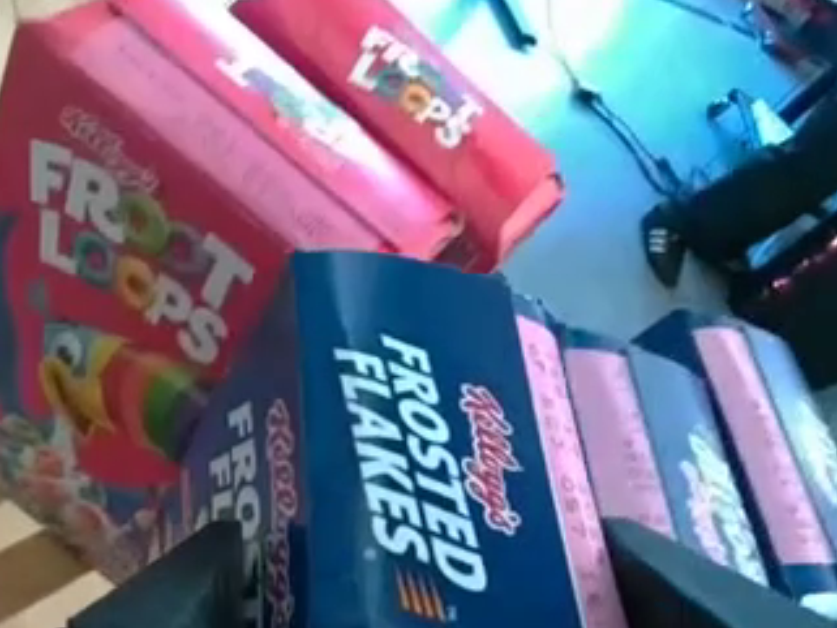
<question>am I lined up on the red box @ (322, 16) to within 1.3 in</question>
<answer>No</answer>
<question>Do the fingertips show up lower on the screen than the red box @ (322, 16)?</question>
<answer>Yes</answer>
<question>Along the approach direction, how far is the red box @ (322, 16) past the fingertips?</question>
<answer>Approximately 8.2 cm</answer>
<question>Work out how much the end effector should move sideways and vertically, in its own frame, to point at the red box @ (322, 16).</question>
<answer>1.7 cm to the left, then 7.0 cm up</answer>
